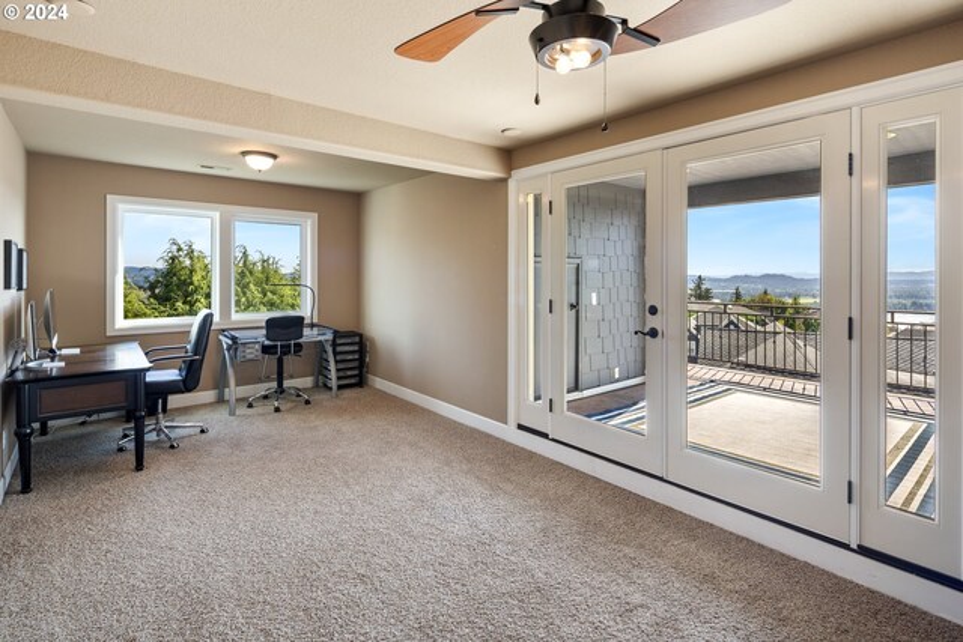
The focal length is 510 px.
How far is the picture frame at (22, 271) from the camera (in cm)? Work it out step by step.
Endpoints: (21, 247), (21, 291)
True size: about 30.8 cm
Size in the image = 291 - 247 = 44 px
Depth = focal length * true size / size in the image = 510 * 30.8 / 44 = 357.0 cm
